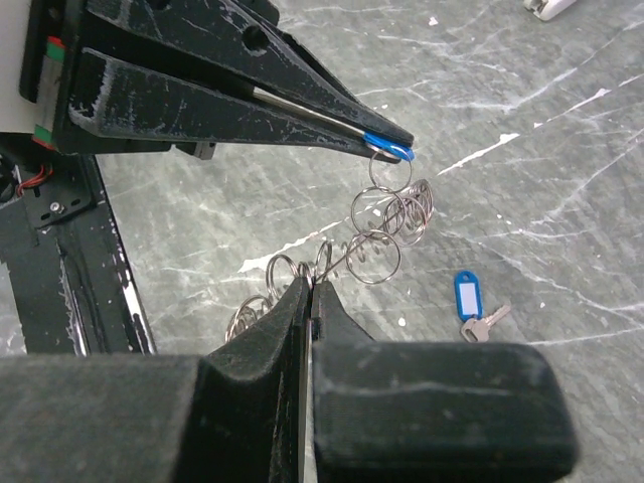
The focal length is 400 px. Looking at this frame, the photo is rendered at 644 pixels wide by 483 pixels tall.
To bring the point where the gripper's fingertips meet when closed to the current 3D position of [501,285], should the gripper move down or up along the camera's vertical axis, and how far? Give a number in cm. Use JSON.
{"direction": "down", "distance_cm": 2.7}

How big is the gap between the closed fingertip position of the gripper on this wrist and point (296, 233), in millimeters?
261

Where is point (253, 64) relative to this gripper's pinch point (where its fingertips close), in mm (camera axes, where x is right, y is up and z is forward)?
(-22, 74, -20)

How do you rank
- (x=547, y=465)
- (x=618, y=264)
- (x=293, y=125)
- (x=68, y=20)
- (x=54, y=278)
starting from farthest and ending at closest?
1. (x=54, y=278)
2. (x=618, y=264)
3. (x=293, y=125)
4. (x=68, y=20)
5. (x=547, y=465)

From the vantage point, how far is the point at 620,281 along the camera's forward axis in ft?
1.203

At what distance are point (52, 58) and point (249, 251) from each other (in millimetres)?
305

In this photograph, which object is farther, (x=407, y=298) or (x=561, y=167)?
(x=561, y=167)

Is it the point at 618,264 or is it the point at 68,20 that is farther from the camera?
the point at 618,264

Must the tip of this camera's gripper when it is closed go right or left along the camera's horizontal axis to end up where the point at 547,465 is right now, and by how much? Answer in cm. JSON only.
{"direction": "right", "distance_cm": 1.9}

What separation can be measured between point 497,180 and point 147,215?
374 millimetres

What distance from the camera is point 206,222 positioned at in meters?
0.420

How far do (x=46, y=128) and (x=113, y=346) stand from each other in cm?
33.2

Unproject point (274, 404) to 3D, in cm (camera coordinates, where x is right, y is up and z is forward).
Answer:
(-0.7, -2.0, 4.7)

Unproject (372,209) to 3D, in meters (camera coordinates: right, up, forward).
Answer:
(0.045, 0.030, 0.409)

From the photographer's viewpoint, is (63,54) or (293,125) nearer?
(63,54)

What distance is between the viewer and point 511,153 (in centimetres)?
41.6

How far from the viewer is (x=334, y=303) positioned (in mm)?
113

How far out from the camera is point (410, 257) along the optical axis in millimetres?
390

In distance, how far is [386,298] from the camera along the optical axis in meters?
0.379

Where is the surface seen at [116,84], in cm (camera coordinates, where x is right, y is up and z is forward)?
(-5.7, 4.1, 10.5)

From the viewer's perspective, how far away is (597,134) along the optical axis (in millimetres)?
415

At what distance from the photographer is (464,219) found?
0.397 metres

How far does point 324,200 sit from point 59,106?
31.5 centimetres

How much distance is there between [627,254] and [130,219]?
0.506 meters

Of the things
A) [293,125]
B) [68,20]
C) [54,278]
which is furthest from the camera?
[54,278]

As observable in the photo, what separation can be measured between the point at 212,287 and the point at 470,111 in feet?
1.099

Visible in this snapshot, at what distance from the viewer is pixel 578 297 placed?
365 mm
